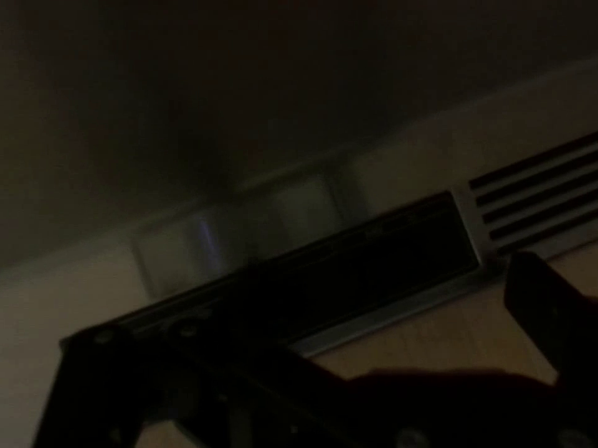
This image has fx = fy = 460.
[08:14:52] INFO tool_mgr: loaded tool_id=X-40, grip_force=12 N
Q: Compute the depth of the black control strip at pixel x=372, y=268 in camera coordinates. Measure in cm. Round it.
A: 16 centimetres from the camera.
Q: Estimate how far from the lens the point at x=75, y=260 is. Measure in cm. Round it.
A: The point at x=75, y=260 sits about 15 centimetres away.
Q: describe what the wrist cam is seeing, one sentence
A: A dim, tilted view of a long dark panel in a metallic frame with a slotted section at its right end, with black gripper parts along the bottom edge.
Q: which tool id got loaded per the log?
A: Tool X-40
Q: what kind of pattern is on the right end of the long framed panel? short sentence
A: It has a row of parallel dark slots.
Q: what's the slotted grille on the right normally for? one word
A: Ventilation
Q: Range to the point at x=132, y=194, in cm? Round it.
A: That's 15 centimetres.
